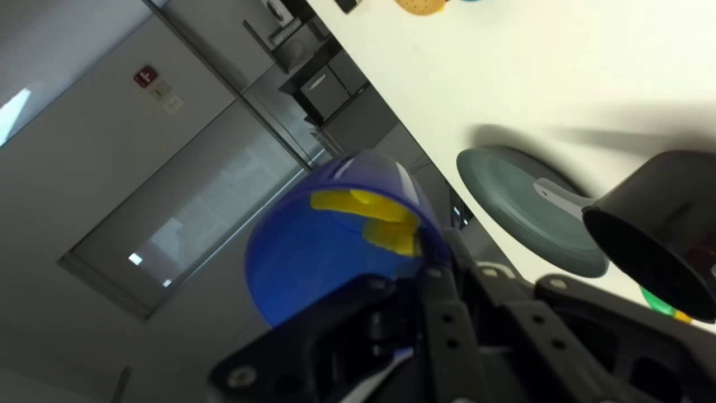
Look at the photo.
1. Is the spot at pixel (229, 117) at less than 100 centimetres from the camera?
No.
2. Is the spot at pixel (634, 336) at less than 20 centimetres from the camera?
Yes.
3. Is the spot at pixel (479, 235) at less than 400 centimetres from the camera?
Yes.
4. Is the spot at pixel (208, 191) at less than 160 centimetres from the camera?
No.
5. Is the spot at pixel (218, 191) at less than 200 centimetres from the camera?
No.
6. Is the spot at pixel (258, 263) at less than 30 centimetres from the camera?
Yes.
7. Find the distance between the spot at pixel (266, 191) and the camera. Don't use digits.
Two hundred eighty centimetres.
